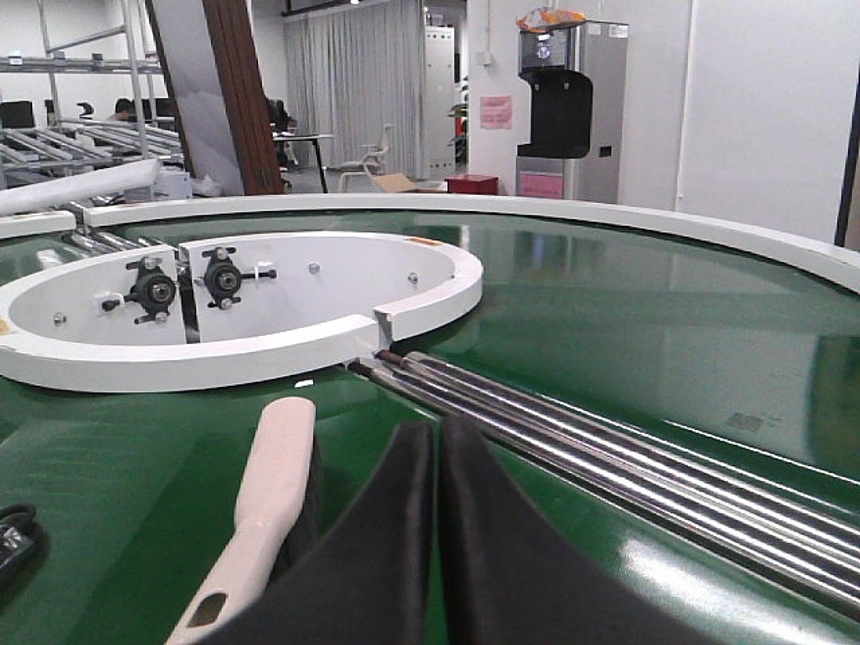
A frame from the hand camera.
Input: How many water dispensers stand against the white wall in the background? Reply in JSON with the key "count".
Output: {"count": 1}
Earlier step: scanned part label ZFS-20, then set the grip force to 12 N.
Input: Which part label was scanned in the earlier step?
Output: The scanned part label was ZFS-20.
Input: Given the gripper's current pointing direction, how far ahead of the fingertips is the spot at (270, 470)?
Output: About 22.3 centimeters
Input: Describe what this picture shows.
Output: A glossy green surface with curved white barriers, metal rods and a long white object lies in front of the camera, with an office or workshop area behind it.
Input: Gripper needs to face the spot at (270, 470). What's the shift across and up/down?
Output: Left by 9.0 centimeters, down by 16.1 centimeters
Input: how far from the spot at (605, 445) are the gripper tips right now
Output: About 42.7 centimeters
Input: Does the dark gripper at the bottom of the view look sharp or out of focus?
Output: Out of focus
